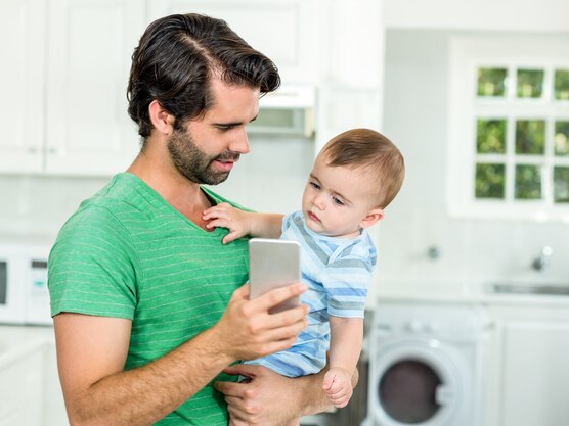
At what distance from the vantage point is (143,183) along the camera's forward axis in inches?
60.1

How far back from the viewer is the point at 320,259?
1631mm

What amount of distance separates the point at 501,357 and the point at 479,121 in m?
1.48

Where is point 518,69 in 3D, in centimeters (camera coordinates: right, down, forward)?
(143, -88, 550)

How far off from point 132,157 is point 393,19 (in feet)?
6.61

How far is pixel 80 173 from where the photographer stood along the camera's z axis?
3743 mm

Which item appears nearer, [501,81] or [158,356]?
[158,356]

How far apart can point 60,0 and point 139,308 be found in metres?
2.55

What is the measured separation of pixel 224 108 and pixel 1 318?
7.70 feet

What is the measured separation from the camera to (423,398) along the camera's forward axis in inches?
194

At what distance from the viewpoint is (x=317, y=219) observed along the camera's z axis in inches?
65.5

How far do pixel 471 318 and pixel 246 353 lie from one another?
3.62m

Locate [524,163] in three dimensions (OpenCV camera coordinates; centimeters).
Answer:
(148, -30, 554)

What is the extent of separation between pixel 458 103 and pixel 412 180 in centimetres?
56

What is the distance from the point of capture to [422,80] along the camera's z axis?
5.33 meters

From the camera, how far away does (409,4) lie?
16.5 ft

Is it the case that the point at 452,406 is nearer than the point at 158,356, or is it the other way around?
the point at 158,356

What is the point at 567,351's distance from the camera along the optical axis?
193 inches

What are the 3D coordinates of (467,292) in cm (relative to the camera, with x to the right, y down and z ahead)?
(101, 44, 494)

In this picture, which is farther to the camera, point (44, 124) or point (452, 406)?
point (452, 406)

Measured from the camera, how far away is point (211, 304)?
60.7 inches

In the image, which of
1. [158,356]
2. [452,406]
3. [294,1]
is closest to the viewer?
[158,356]

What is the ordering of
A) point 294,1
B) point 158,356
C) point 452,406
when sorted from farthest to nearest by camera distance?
point 452,406 > point 294,1 > point 158,356
